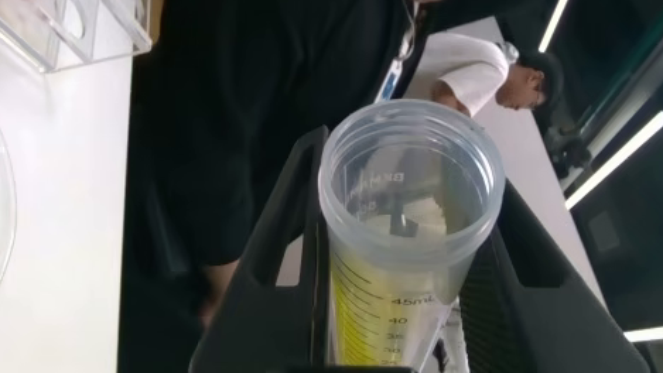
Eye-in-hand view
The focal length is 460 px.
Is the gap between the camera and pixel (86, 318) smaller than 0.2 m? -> no
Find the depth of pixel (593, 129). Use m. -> 3.519 m
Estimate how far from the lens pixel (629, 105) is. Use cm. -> 322.9 cm
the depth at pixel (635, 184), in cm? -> 344.2 cm
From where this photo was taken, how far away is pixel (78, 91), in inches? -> 13.1 in
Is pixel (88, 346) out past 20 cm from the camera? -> yes
